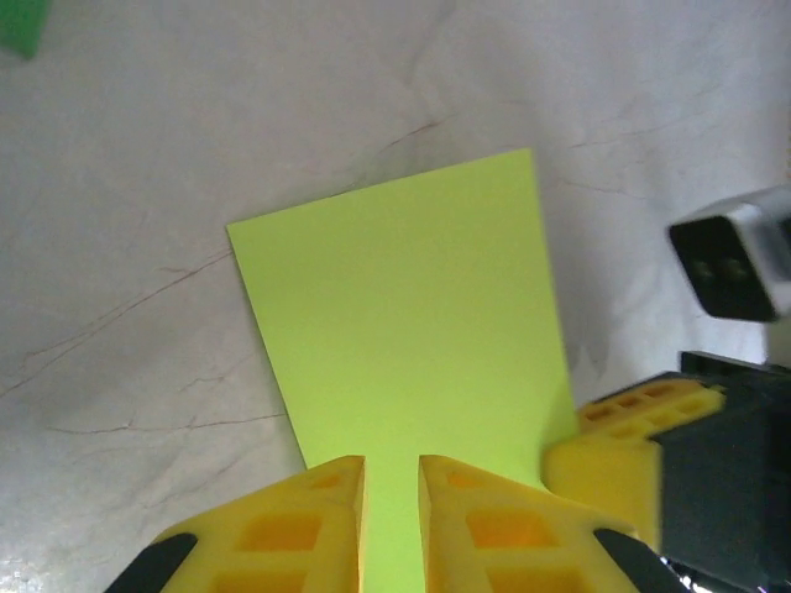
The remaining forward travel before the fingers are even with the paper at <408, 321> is 7 cm.
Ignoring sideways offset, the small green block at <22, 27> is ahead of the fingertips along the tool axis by 4 cm.
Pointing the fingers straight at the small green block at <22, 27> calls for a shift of 7 cm to the left and 8 cm up.
